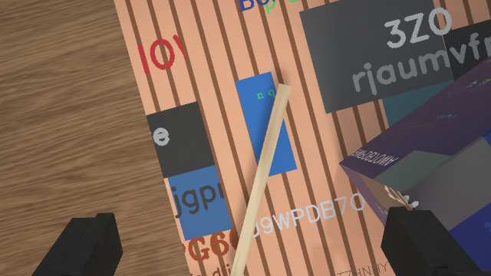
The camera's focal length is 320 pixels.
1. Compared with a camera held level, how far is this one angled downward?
87°
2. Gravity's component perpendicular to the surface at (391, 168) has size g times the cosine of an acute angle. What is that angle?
90°
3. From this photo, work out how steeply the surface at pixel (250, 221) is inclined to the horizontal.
0°
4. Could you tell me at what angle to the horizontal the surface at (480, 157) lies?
0°
